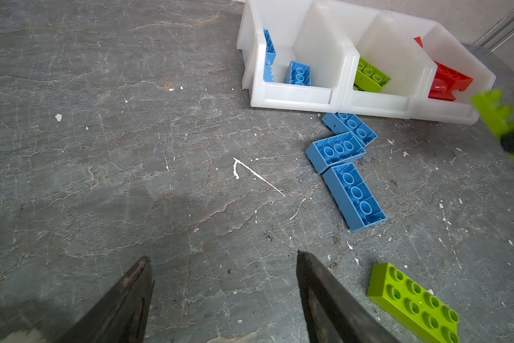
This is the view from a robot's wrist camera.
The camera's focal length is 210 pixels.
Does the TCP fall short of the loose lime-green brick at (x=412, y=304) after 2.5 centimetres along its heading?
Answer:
Yes
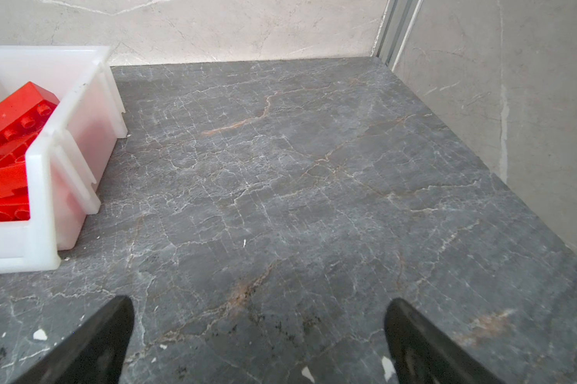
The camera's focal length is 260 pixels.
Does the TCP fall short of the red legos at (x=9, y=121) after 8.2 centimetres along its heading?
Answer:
Yes
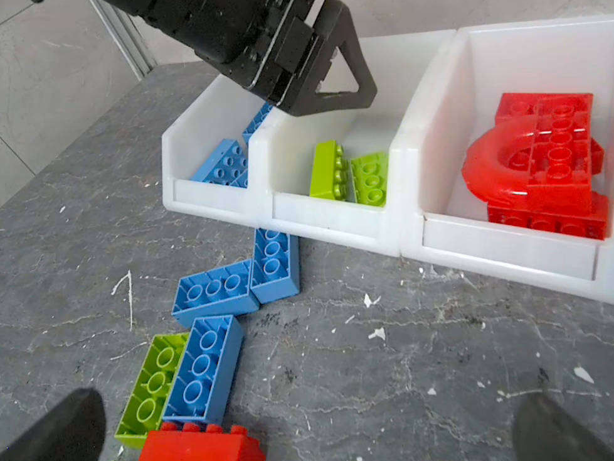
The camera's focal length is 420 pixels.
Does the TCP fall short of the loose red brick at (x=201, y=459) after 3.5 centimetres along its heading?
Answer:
Yes
